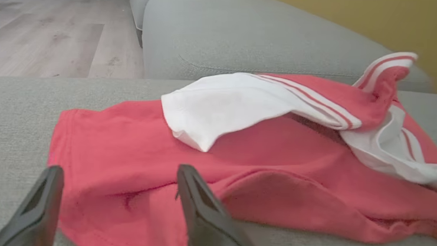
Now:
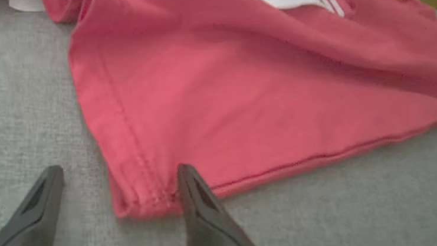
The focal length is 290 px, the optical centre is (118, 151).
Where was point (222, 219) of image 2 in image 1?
on the gripper
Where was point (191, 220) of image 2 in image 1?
on the gripper
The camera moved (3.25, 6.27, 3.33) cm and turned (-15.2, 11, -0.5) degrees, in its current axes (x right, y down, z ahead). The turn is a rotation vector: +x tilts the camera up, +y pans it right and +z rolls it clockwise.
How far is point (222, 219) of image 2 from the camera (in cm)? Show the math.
In image 1: it moves with the camera, so can't triangulate
Estimated depth: about 8.2 cm
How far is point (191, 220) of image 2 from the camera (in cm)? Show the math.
In image 1: it moves with the camera, so can't triangulate
Estimated depth: about 8.8 cm
